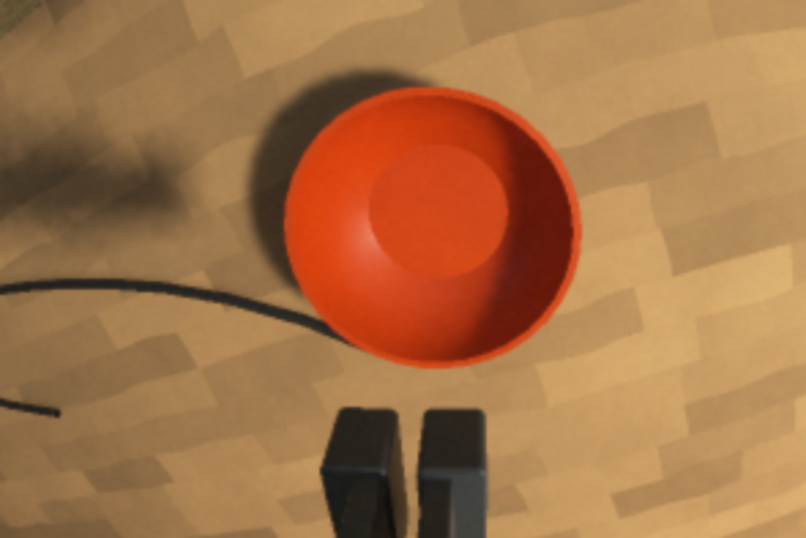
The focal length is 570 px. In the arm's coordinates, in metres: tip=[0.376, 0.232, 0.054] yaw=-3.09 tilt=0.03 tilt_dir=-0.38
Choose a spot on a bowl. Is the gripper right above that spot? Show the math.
Bowl: pixel (433, 228)
Spot straight below the gripper: (458, 210)
Gap right in the picture: about -0.010 m
Gap up in the picture: about -0.006 m
Picture right, in the arm's axes = (cos(yaw), sin(yaw)) = (cos(-3.09), sin(-3.09)) = (-0.999, -0.052)
Picture up, in the arm's axes = (-sin(yaw), cos(yaw)) = (0.052, -0.999)
Move = gap right * picture right + gap up * picture up = -0.010 * (-0.999, -0.052) + (-0.006) * (0.052, -0.999) = (0.010, 0.007) m
Target = tip + move = (0.376, 0.232) + (0.010, 0.007) = (0.386, 0.239) m
Distance to move = sqrt(0.010^2 + 0.007^2) = 0.012 m
Lined up (within 0.02 m)? 0.012 < 0.02, so yes
